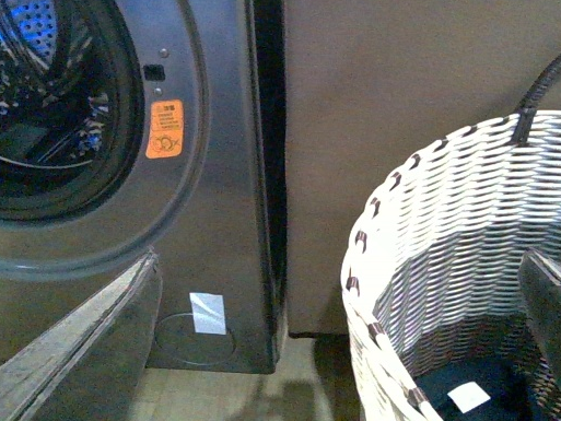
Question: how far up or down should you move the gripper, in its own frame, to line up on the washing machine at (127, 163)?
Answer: The gripper should go 15.1cm down.

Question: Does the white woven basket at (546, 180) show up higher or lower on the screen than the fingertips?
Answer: In the picture, the white woven basket at (546, 180) appears higher than the fingertips.

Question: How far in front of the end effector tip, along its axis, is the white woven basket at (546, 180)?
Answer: 27.8cm more.

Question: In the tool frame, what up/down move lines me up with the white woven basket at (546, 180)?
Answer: Go 15.4cm down.

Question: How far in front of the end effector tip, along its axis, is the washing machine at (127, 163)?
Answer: 30.5cm more.

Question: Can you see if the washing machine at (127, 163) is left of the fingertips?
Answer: Yes

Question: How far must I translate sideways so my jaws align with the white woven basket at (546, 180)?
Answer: Should be 23.4cm right.

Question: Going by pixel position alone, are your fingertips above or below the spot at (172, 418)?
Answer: In the picture, the fingertips are above the spot at (172, 418).

